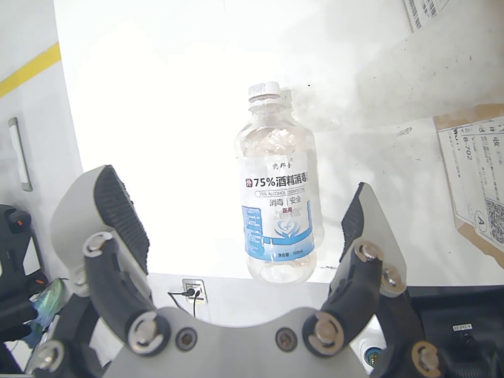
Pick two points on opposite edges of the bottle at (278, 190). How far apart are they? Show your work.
True span ≈ 17.3 cm
Endpoints: (268, 81), (288, 283)
Span in the image = √((288 - 268)² + (283 - 81)²) = 203 px
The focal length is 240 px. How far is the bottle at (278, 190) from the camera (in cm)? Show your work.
Distance from the camera = focal length × true span / span in the image = 240 × 17.3 / 203 = 20.5 cm
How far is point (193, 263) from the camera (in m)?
0.309
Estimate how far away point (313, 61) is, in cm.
22.2
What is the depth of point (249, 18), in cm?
23.9
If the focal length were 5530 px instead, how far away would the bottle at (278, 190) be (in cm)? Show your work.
Distance from the camera = focal length × true span / span in the image = 5530 × 17.3 / 203 = 471.3 cm
